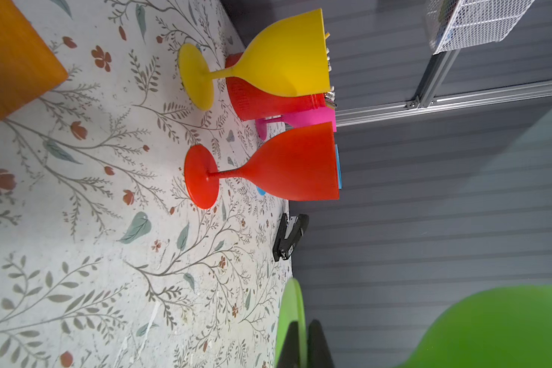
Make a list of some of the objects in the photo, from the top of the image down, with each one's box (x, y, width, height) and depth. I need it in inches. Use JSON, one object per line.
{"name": "yellow plastic goblet", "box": [178, 9, 152, 101], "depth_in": 10.7}
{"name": "red plastic cup", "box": [225, 53, 100, 68], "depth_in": 16.6}
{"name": "red plastic goblet", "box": [184, 122, 155, 87], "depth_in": 10.2}

